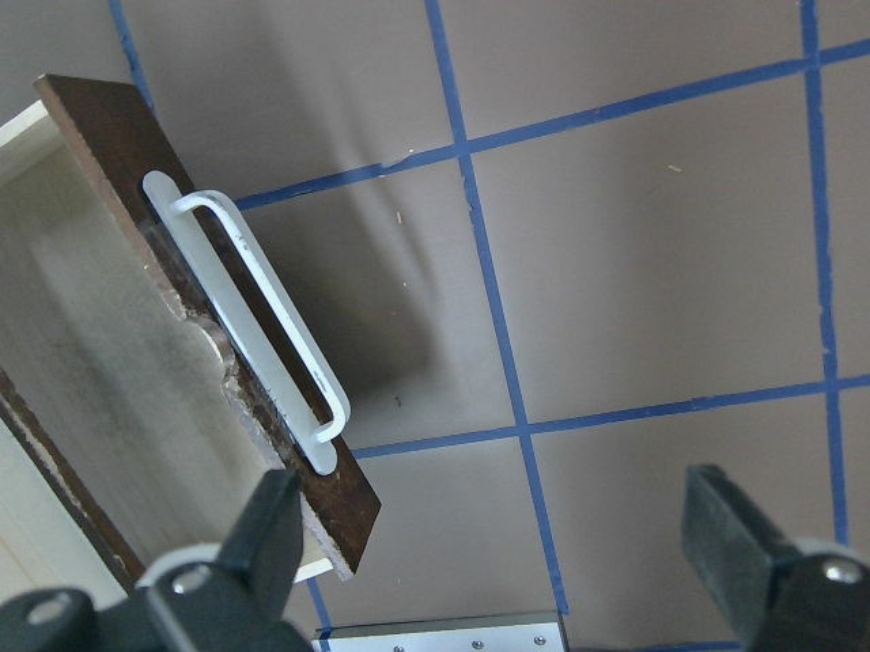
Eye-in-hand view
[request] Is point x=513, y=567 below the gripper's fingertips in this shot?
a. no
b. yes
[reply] b
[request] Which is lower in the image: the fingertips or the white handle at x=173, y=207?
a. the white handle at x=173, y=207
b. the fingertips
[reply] b
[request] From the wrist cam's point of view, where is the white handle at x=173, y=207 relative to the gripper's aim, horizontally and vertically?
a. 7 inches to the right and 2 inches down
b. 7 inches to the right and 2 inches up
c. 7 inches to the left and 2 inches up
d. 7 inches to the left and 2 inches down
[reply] c
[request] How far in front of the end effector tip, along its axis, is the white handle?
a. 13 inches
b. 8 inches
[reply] b
